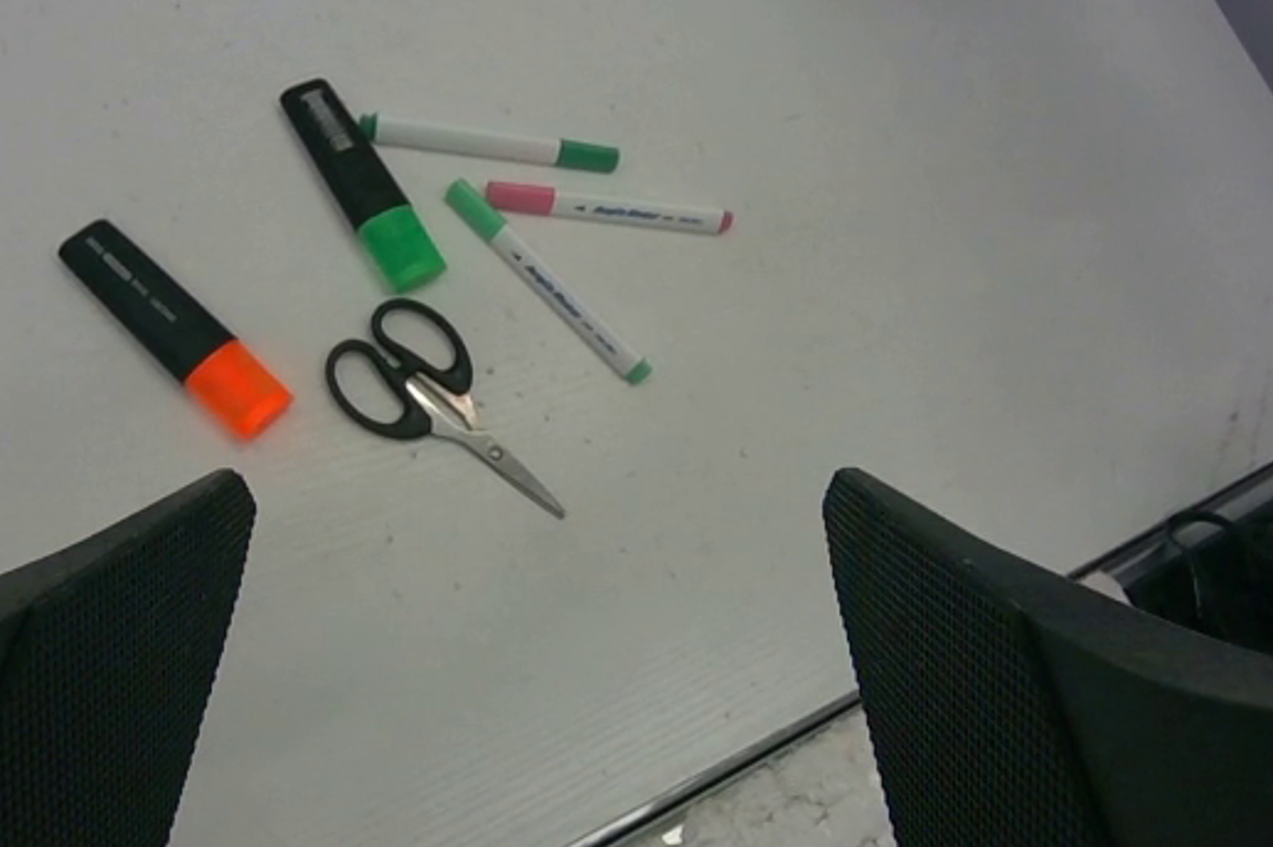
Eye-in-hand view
Sweeping upward from the bottom border of the picture, would the green highlighter near (x=358, y=178) be reached after the black-handled scissors?
A. yes B. no
Answer:
A
Tracing a straight line with your finger from the orange highlighter near (x=178, y=331) toward the black-handled scissors, do you move left or right?
A. left B. right
Answer:
B
If tape were laid horizontally from the left edge of the picture, which would it reach using less tape, the orange highlighter near (x=178, y=331) or the black-handled scissors?
A. the orange highlighter B. the black-handled scissors
Answer:
A
Splitting the photo down the middle, which half would be safe to throw away if the green highlighter near (x=358, y=178) is needed, left or right?
A. left B. right
Answer:
B
